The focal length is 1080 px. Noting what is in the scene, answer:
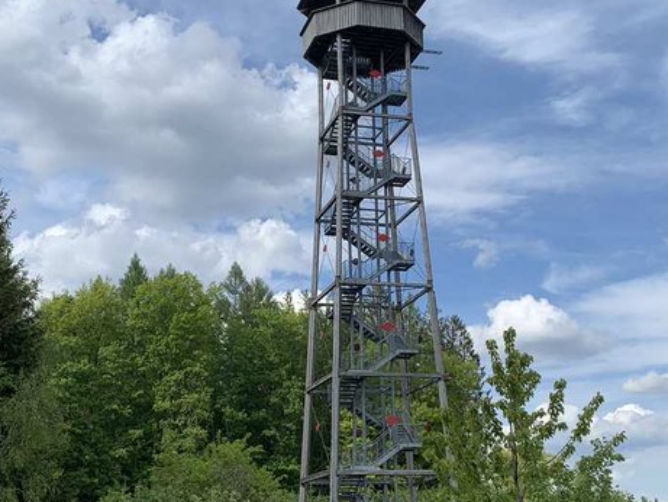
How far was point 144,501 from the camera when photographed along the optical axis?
41.0 metres

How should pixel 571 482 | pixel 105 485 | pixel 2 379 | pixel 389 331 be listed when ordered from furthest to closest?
pixel 105 485
pixel 389 331
pixel 2 379
pixel 571 482

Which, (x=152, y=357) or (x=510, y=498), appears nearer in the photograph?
(x=510, y=498)

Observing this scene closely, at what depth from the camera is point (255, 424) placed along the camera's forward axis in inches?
2597

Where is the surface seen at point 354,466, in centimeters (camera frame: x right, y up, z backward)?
(76, -800, -4000)

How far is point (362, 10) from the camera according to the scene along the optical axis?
44.8 meters

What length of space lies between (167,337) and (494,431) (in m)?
47.2

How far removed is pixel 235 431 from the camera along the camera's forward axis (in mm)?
63955

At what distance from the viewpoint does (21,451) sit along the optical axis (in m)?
32.8

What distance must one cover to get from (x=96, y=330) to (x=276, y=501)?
26900 mm

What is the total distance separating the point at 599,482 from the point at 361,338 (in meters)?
28.9

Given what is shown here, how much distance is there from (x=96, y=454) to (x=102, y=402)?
3.04 meters

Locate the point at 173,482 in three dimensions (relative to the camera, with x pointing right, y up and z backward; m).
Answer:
(-5.46, -7.85, -36.52)

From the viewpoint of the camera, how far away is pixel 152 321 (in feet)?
203

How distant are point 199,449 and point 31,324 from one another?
65.5 ft

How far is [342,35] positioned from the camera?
4519 cm

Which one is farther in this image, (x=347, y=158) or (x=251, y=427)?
(x=251, y=427)

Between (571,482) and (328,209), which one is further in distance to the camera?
(328,209)

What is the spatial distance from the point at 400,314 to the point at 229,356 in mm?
26380

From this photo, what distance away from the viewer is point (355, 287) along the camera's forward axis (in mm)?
42734

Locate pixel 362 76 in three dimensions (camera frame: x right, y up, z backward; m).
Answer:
(1.25, 7.50, -46.78)

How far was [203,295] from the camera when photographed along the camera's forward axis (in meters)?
67.3

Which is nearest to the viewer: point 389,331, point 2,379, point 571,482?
point 571,482
